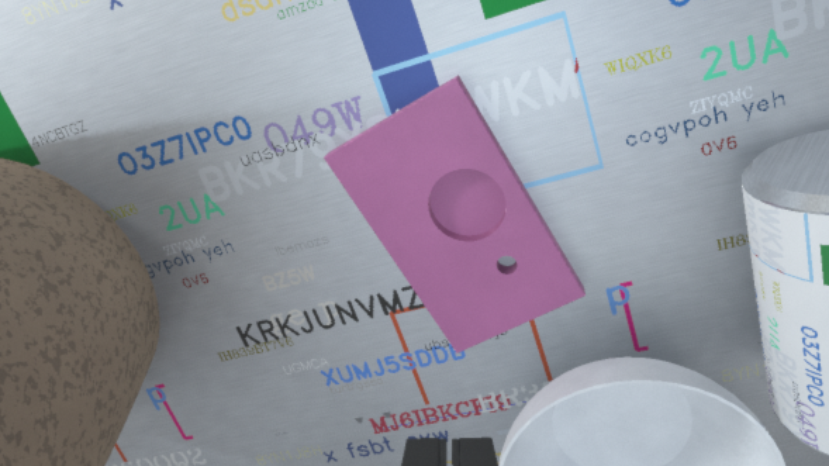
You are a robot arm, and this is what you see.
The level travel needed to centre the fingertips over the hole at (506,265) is 49 mm.
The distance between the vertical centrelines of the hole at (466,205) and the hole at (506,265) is 33 mm.
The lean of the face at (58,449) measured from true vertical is 10 degrees.
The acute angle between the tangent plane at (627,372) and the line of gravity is 8 degrees.
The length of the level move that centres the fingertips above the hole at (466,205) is 23 mm.
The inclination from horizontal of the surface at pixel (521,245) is 0 degrees.
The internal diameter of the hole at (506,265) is 9 mm.
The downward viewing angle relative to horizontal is 64 degrees.
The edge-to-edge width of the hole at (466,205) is 34 mm.
